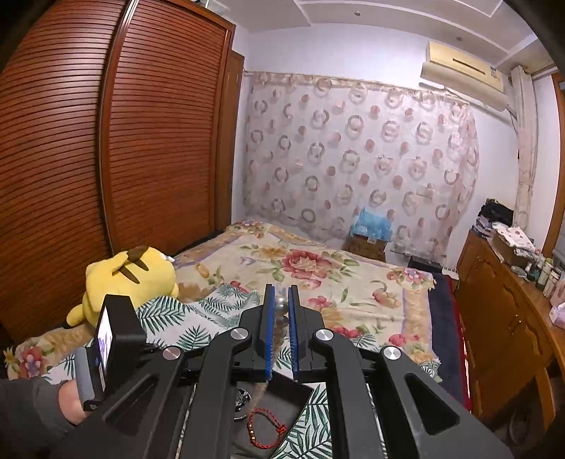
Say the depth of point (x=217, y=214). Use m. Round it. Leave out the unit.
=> 1.4
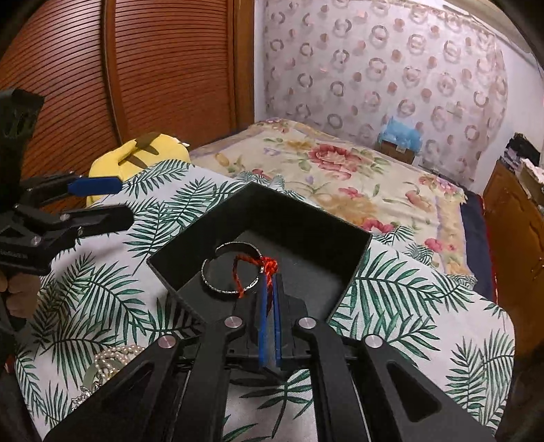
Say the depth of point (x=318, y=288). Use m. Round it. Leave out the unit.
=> 0.2
